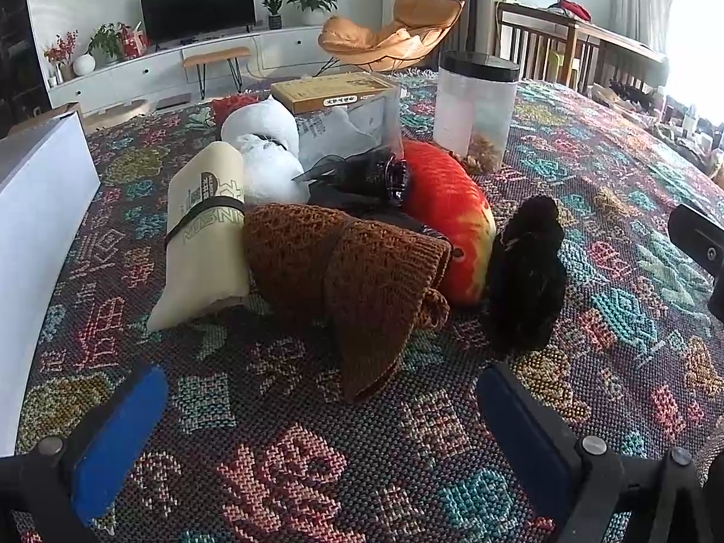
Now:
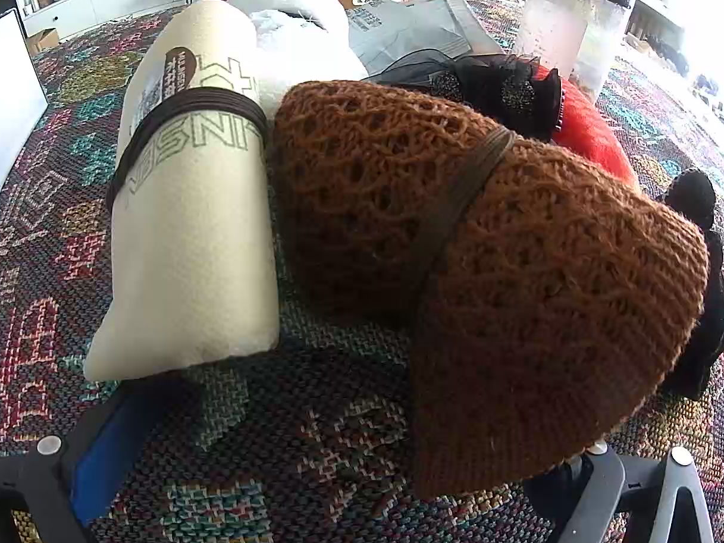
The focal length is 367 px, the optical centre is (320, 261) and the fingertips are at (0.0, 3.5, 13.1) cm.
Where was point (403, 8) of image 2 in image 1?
[346, 114]
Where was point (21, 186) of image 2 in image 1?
[90, 237]
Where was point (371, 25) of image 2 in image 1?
[319, 133]
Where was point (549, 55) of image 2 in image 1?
[452, 135]
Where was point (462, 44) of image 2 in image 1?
[372, 142]
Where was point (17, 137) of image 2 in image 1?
[83, 205]
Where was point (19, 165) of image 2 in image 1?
[86, 224]
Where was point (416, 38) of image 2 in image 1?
[340, 142]
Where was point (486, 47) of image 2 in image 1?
[393, 140]
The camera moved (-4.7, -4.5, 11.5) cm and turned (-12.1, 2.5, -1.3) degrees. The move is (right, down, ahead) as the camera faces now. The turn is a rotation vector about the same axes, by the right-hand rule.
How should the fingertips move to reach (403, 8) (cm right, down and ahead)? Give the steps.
In image 1: (346, 114)
Lens distortion: too large to triangulate
Depth by eye ≈ 20.7 cm
Right of the camera ≈ 5.8 cm
Down from the camera ≈ -17.6 cm
From the fingertips = (right, down, depth) − fingertips = (5.8, -17.6, 20.7) − (0.0, 3.5, 13.1) = (5.8, -21.1, 7.6) cm
Would the fingertips close on that exact spot? no
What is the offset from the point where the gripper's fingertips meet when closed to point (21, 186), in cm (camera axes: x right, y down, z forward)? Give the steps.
In image 1: (90, 237)
Lens distortion: too large to triangulate
Depth by eye ≈ 17.5 cm
Right of the camera ≈ -19.3 cm
Down from the camera ≈ -4.8 cm
From the fingertips = (right, down, depth) − fingertips = (-19.3, -4.8, 17.5) − (0.0, 3.5, 13.1) = (-19.3, -8.3, 4.4) cm
Would the fingertips close on that exact spot? no
